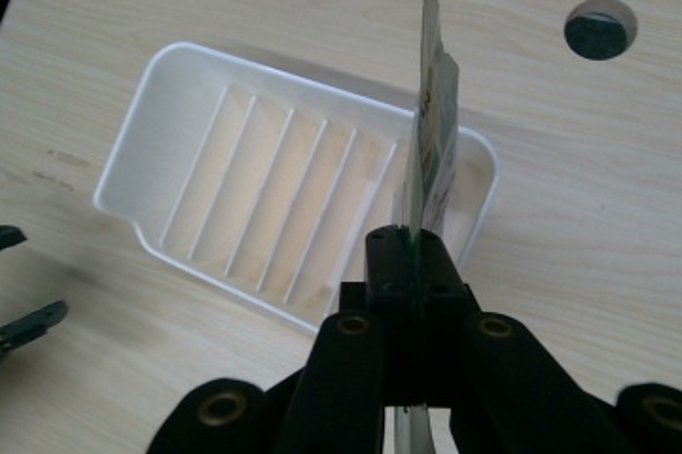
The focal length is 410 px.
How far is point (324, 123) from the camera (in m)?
0.269
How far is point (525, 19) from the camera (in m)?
0.311
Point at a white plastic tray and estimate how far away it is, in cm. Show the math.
Location: (252, 174)
Opposite edges: (214, 283), (299, 77)
Size in pixels = √((299 - 214)² + (283 - 77)²) = 223 px
Physical size ≈ 14.9 cm
Distance = focal length × physical size / size in pixels = 410 × 14.9 / 223 = 27.4 cm
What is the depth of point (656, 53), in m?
0.290
